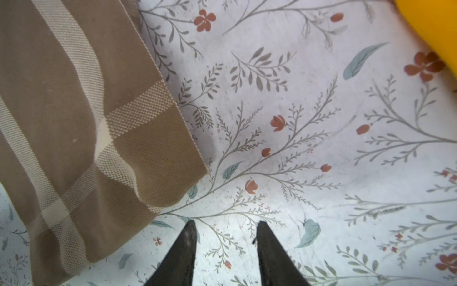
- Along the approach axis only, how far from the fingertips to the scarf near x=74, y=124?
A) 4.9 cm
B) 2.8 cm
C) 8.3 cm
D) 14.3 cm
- C
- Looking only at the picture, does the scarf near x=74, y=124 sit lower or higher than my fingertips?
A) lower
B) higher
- B
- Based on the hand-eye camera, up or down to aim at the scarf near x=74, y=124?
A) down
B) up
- B
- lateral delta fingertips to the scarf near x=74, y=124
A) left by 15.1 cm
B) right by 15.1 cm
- A
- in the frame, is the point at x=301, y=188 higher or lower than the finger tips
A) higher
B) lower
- A
